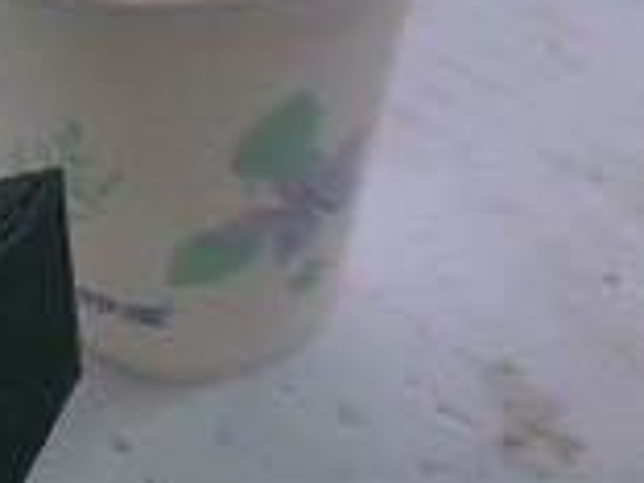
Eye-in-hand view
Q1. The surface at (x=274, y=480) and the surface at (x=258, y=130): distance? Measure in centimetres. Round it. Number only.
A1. 6

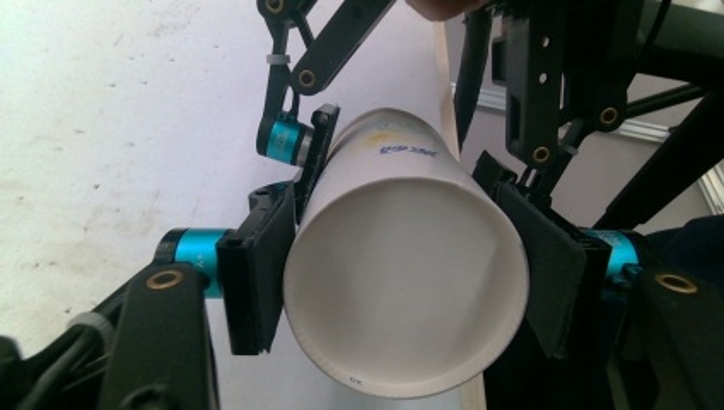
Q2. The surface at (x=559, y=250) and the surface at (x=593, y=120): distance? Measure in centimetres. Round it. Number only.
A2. 6

